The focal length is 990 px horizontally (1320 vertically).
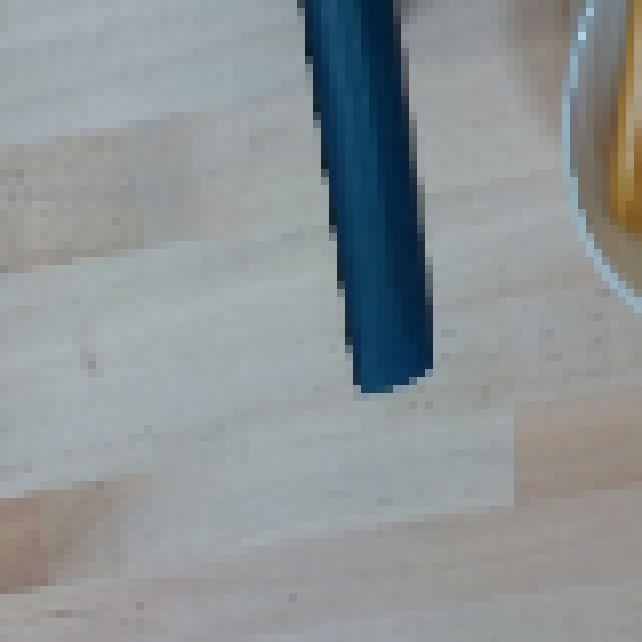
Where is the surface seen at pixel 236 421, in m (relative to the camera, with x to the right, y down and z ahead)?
(-0.034, 0.030, 0.396)

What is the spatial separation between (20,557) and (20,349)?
74 mm

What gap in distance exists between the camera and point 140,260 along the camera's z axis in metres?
0.369

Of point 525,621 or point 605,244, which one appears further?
point 525,621

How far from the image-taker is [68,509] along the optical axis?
40.4 centimetres

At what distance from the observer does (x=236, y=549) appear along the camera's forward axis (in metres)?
0.418

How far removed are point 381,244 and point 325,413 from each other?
0.195 metres

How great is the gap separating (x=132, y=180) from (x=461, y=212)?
0.121 m

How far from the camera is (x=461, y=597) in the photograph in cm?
43.0

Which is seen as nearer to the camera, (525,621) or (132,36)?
(132,36)

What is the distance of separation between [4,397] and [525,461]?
208 millimetres

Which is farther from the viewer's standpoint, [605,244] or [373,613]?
[373,613]

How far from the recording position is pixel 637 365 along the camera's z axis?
391 mm

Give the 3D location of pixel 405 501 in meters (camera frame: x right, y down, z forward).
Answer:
(0.035, 0.056, 0.412)

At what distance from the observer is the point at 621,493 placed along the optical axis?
41.3 cm

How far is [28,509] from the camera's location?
0.404 meters

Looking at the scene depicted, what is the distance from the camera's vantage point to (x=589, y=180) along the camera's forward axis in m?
0.332

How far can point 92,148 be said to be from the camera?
0.351 m

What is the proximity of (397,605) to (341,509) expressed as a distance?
1.77 inches

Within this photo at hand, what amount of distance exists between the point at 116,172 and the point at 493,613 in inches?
8.46

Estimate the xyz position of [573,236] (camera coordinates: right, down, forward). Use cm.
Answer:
(9.4, -2.4, 37.2)
